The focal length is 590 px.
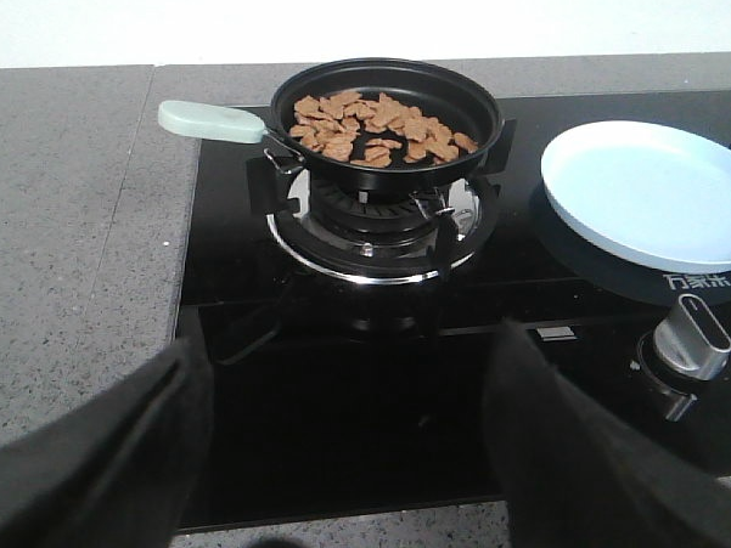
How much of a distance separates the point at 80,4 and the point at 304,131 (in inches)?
13.33

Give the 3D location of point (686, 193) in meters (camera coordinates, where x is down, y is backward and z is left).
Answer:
(-0.066, -0.492, -0.263)

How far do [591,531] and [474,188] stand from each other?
418 mm

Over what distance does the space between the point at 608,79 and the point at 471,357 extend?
0.435 m

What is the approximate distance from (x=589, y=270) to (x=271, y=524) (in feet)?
0.902

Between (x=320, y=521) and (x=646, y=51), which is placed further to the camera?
(x=646, y=51)

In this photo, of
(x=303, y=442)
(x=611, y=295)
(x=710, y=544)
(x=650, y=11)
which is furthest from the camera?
(x=650, y=11)

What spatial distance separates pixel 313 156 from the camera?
1.220ft

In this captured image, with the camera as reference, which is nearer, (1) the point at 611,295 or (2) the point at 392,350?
(2) the point at 392,350

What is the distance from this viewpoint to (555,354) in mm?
377

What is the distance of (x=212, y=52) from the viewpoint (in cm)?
64.3

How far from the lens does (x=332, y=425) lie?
0.338 meters

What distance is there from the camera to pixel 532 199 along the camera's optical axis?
1.604ft

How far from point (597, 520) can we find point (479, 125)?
384mm

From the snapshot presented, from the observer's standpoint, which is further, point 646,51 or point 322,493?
point 646,51

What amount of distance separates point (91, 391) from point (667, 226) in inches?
16.50

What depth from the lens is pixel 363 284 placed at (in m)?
0.414

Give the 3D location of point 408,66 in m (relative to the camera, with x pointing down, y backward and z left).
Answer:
(-0.166, -0.472, -0.034)

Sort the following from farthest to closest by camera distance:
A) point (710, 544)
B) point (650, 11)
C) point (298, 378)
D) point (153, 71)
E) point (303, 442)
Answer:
1. point (650, 11)
2. point (153, 71)
3. point (298, 378)
4. point (303, 442)
5. point (710, 544)

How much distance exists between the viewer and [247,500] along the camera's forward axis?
1.012 ft

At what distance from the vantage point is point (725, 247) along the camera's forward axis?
17.47 inches

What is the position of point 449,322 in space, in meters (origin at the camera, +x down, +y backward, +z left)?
(0.032, -0.394, -0.055)

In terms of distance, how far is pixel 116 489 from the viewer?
0.079 meters
